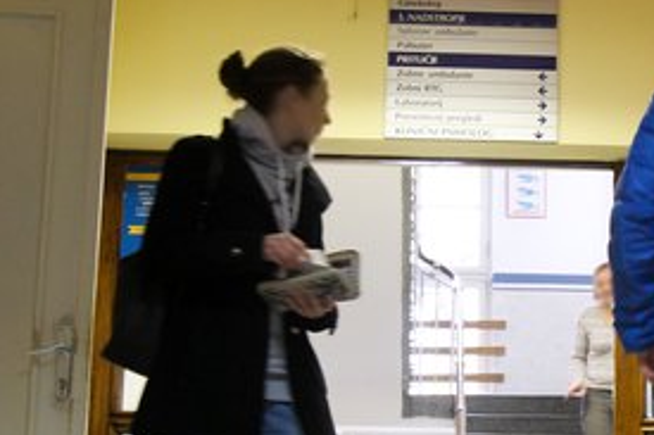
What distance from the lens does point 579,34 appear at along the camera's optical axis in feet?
21.2

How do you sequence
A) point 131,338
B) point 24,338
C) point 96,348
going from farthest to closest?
point 96,348 > point 24,338 > point 131,338

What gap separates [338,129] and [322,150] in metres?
0.12

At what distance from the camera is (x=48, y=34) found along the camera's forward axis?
177 inches

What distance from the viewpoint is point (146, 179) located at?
6.46m

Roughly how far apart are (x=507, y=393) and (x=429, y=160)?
19.8 feet

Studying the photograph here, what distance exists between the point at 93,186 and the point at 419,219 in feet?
26.6

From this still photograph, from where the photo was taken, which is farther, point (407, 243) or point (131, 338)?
point (407, 243)

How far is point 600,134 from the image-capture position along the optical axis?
637 cm

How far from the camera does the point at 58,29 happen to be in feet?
14.7

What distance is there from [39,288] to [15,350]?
0.59 feet

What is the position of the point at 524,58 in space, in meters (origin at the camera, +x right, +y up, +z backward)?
(0.82, 0.66, -6.45)

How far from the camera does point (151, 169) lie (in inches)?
255

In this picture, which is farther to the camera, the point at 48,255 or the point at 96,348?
the point at 96,348

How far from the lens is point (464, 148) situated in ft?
20.8

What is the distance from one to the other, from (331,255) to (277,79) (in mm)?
391

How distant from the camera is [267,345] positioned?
3.15 metres

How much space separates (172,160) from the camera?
328cm

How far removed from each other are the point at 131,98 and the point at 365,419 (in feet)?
20.5

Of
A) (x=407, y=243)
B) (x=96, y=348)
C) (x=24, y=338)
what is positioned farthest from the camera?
(x=407, y=243)

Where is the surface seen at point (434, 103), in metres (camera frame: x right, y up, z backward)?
(0.44, 0.47, -6.41)

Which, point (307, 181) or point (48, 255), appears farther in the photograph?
point (48, 255)

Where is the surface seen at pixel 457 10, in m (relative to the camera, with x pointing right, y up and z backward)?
(0.55, 0.86, -6.49)
